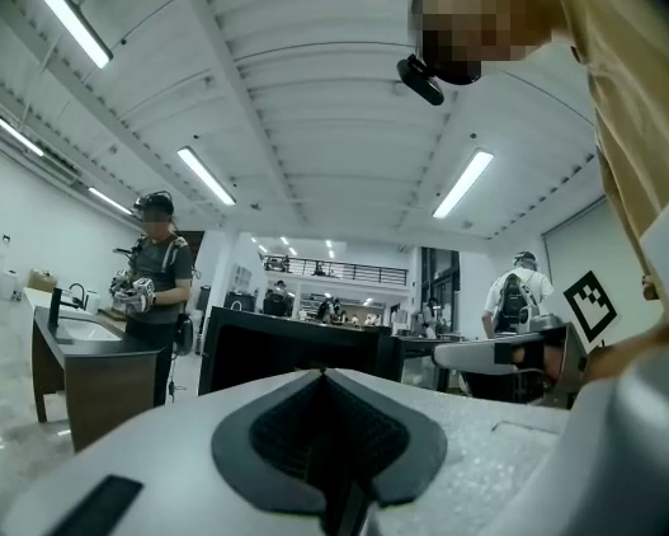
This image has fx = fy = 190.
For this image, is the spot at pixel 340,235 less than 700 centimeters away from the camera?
yes
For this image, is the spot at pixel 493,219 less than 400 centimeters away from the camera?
yes
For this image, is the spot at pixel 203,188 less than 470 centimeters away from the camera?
yes
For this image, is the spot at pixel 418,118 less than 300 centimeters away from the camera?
yes
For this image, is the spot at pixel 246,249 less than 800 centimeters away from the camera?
yes
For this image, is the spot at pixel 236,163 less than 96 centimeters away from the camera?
no
